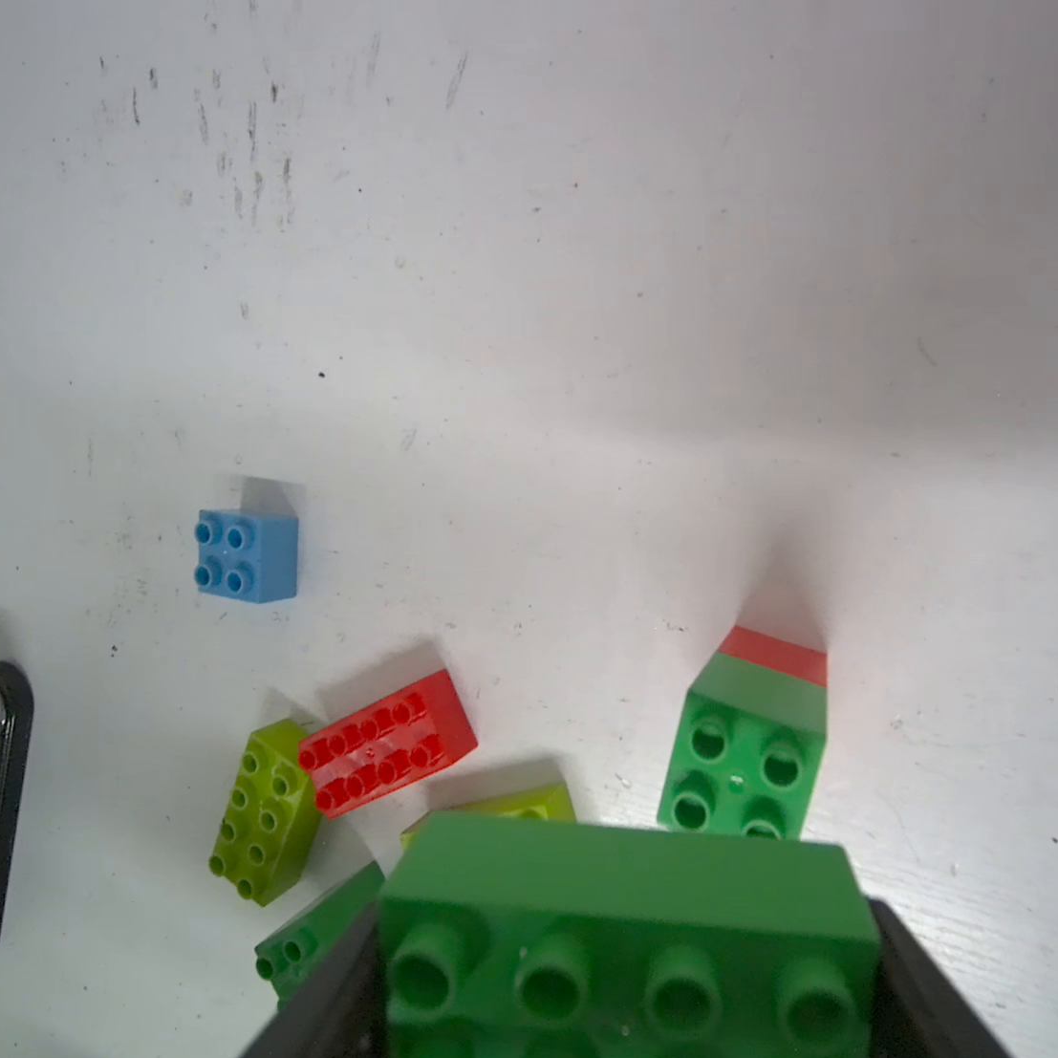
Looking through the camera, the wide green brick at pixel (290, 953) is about 9.3 inches away.
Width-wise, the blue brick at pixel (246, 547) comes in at 1.5 inches.
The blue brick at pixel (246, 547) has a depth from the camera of 9.9 inches.
